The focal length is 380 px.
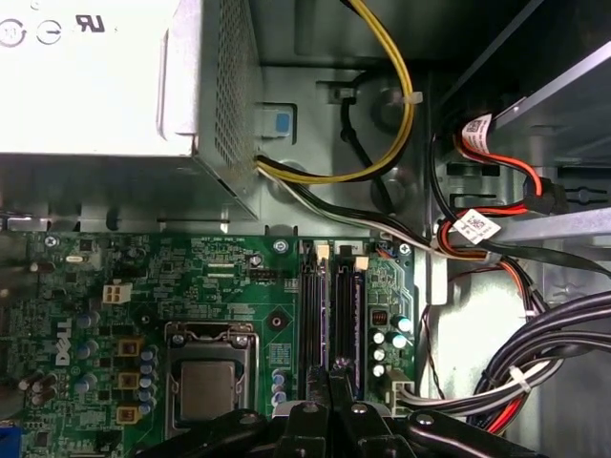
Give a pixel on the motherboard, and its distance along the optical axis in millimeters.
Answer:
(238, 277), 219 millimeters

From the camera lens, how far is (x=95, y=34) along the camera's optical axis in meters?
0.081

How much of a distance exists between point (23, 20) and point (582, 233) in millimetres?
151

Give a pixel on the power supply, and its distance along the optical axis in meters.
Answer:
(96, 76), 0.081 meters

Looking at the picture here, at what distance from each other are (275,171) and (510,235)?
11.8 centimetres

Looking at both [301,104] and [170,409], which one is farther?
[301,104]

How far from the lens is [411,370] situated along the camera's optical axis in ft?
0.703

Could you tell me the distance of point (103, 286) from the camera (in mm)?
217

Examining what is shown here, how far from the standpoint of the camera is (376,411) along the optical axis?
0.102m

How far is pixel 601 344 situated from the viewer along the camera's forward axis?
0.151 m

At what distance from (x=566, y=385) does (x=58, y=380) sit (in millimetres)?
308

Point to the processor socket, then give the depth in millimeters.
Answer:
[207,385], 209 millimeters

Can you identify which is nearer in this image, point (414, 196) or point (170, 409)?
point (170, 409)

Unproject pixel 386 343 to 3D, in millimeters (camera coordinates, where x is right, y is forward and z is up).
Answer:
(46, 212, -62)

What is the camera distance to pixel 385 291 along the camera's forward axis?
0.727 ft

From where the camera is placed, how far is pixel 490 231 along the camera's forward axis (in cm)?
14.7

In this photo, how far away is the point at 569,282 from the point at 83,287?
25.6 centimetres

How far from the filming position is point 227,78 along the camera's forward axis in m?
0.117

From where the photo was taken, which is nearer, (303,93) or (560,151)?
(560,151)

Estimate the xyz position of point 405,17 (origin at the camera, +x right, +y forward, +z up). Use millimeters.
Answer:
(49, 183, 106)
